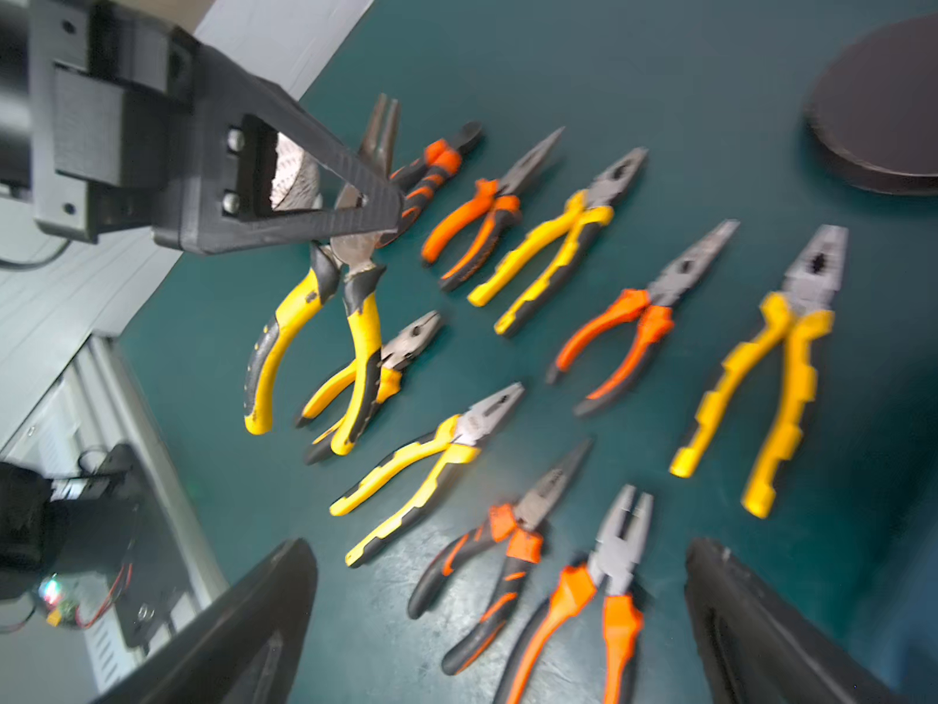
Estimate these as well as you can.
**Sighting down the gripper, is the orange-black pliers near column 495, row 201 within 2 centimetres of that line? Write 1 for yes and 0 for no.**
0

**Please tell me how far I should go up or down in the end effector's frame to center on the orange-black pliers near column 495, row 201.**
The gripper should go 36 millimetres up.

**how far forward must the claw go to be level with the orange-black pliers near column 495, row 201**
It's 317 millimetres.

